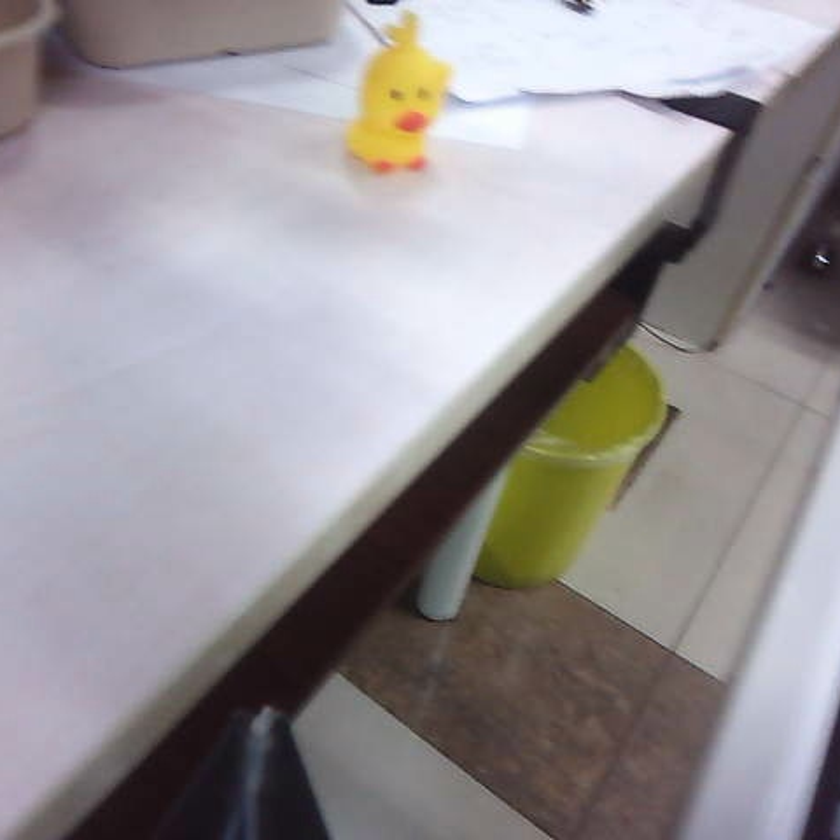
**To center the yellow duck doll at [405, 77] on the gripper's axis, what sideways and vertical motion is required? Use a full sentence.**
The gripper should go 3.3 centimetres to the right and 4.4 centimetres up.

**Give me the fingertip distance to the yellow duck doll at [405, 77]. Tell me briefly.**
I estimate 29.8 centimetres.

